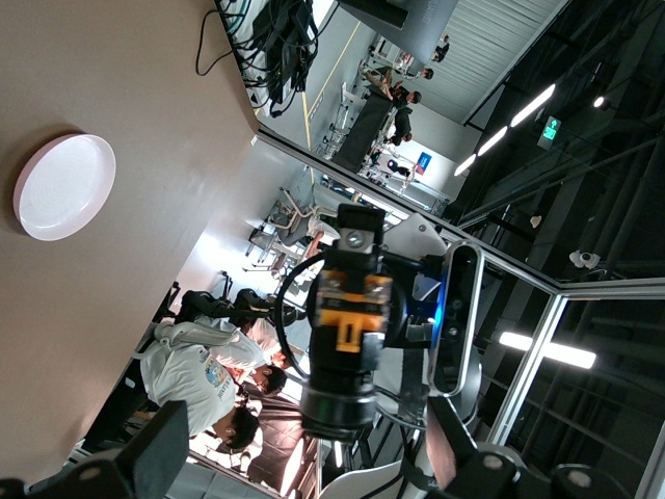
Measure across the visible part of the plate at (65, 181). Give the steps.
True size: about 17.9 cm
Edges: (23, 226), (107, 142)
Apparent size = sqrt((107 - 23)^2 + (226 - 142)^2) = 119 px
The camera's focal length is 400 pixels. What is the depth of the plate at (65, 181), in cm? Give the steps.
Distance = focal length * true size / apparent size = 400 * 17.9 / 119 = 60.2 cm
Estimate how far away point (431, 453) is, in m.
0.142
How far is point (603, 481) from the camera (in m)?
0.093
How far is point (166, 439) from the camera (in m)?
0.129
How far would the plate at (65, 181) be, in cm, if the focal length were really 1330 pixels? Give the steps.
Distance = focal length * true size / apparent size = 1330 * 17.9 / 119 = 200.1 cm
